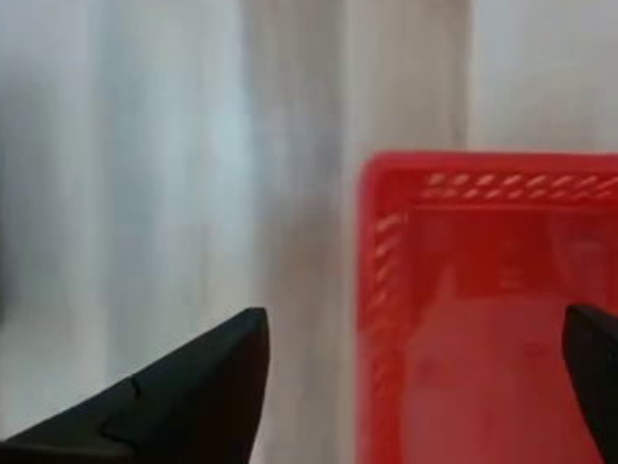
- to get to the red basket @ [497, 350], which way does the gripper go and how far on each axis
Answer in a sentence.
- The displacement from the fingertips to the red basket @ [497, 350] in the end-effector frame is 38mm to the right, 54mm down and 80mm forward.
